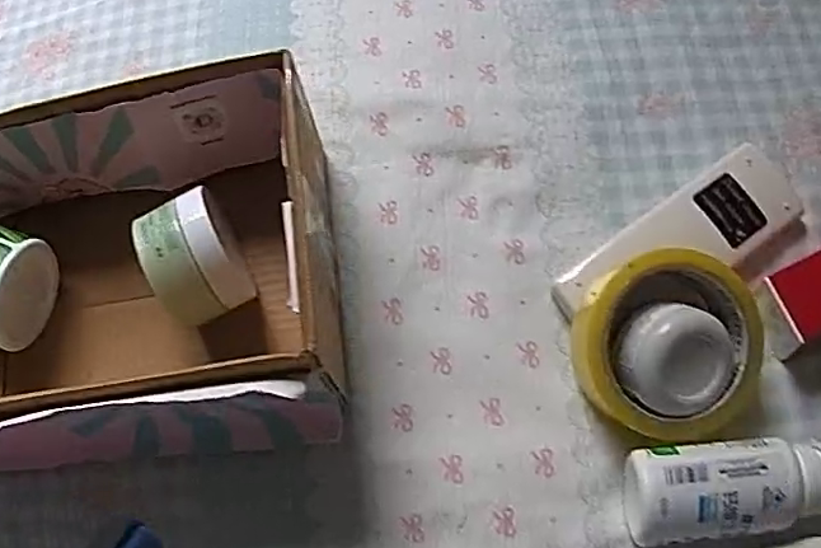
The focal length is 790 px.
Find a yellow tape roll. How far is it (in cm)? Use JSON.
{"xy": [667, 352], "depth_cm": 37.8}
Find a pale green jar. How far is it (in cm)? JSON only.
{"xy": [186, 256], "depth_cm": 37.4}
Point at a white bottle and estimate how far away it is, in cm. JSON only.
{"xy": [730, 490], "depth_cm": 35.8}
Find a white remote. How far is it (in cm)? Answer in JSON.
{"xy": [726, 214], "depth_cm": 42.0}
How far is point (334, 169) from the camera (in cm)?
47.1
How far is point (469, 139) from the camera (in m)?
0.471
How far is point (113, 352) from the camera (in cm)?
41.0
